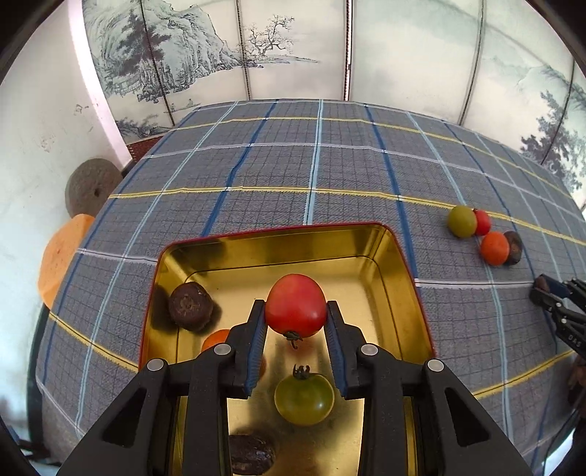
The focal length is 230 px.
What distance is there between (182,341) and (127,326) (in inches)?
2.77

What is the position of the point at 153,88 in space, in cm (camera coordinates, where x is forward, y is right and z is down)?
(82.4, -77.5, -87.7)

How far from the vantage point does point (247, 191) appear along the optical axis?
0.258m

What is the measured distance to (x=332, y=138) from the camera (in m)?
0.325

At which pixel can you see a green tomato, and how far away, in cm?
[304, 398], 10.9 cm

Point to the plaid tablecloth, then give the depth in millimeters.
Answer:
(314, 172), 271 millimeters

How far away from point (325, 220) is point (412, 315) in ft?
0.429

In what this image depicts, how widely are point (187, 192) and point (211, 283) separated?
0.146 m

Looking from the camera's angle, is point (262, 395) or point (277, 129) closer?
point (262, 395)

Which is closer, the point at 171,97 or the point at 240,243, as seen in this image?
the point at 240,243

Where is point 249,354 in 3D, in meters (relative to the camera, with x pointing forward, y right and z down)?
(0.076, -0.016, 0.040)

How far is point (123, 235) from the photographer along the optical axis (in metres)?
0.231

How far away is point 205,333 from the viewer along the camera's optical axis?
0.535 feet

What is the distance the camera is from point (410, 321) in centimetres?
13.1

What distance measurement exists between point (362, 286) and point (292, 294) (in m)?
0.096

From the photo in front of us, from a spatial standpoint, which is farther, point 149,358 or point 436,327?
point 436,327

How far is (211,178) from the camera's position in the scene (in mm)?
278

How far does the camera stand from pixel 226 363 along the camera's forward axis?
2.73 inches

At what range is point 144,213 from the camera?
25.0cm

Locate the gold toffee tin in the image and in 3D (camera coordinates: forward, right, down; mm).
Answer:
(403,271), at (139, 74, 16)

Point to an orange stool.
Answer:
[60, 253]

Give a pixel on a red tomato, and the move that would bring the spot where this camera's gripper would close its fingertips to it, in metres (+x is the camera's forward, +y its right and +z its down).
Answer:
(295, 305), offset (-0.031, 0.001, -0.009)

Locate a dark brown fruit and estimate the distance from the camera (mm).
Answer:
(191, 305), 152 mm
